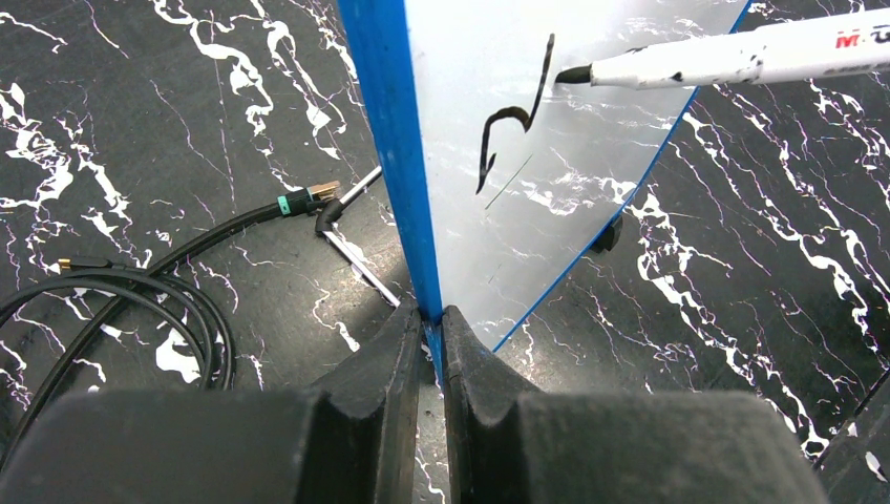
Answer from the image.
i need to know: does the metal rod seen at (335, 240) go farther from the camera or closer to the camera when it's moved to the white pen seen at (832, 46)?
closer
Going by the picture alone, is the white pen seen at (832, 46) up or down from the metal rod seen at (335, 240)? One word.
up
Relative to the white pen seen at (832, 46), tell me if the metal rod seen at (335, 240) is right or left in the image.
left
